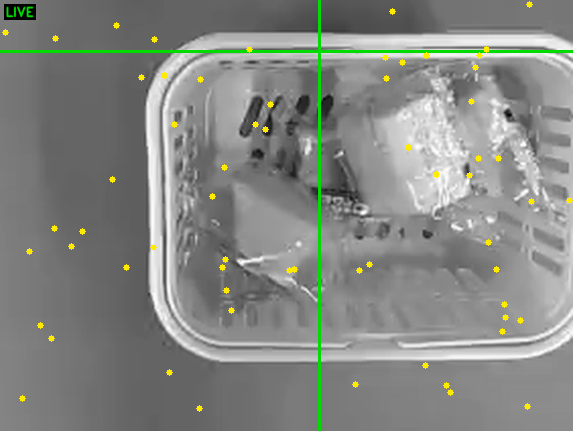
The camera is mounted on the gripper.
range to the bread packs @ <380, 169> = 53 cm.
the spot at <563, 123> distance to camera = 50 cm.
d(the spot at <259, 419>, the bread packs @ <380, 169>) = 26 cm.
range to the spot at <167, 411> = 66 cm.
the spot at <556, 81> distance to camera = 49 cm.
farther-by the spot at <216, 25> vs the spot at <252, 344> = 10 cm.
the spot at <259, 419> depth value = 66 cm.
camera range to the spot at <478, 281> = 61 cm.
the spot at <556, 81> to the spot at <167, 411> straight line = 40 cm.
